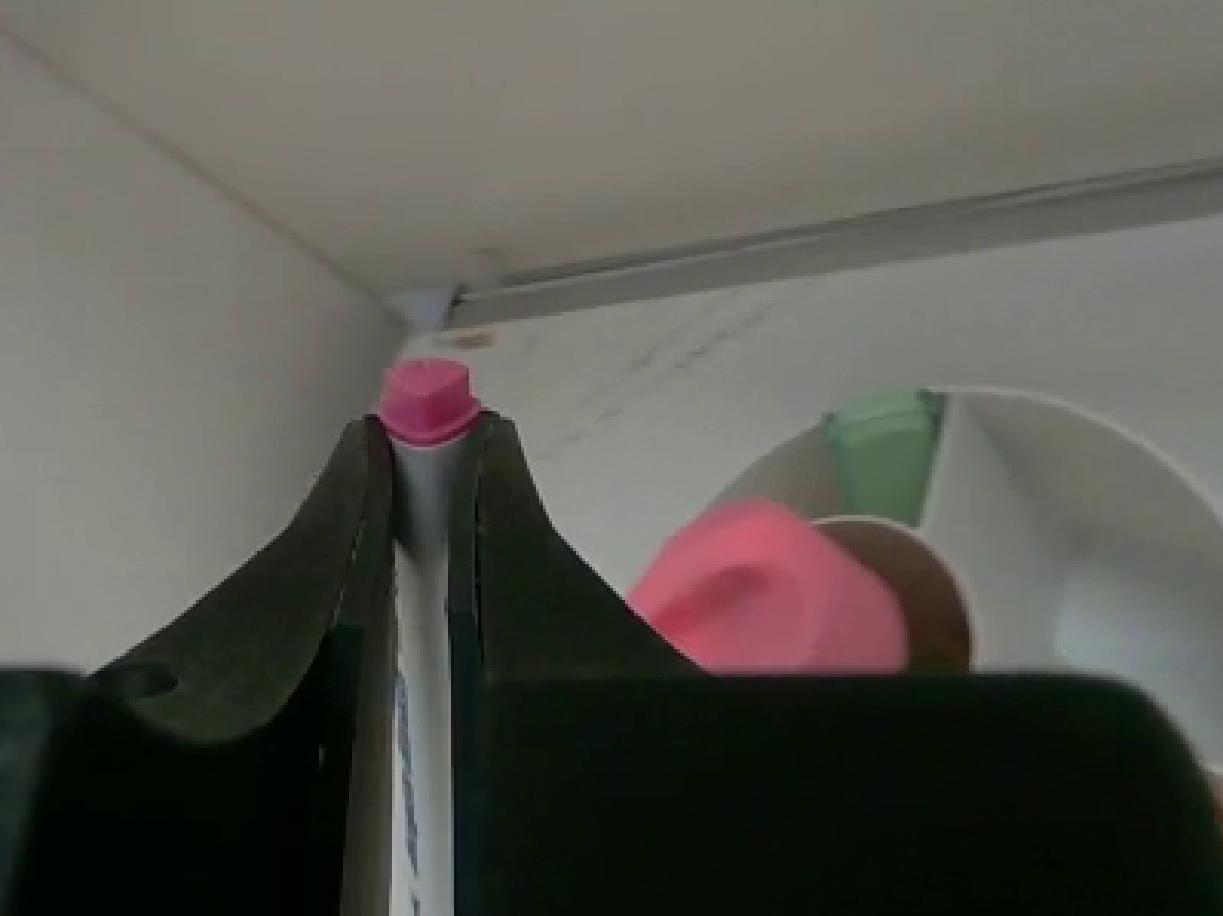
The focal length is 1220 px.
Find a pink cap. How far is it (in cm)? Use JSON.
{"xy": [746, 589], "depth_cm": 21.0}
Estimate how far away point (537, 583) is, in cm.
9.2
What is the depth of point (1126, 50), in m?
0.36
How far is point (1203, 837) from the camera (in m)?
0.03
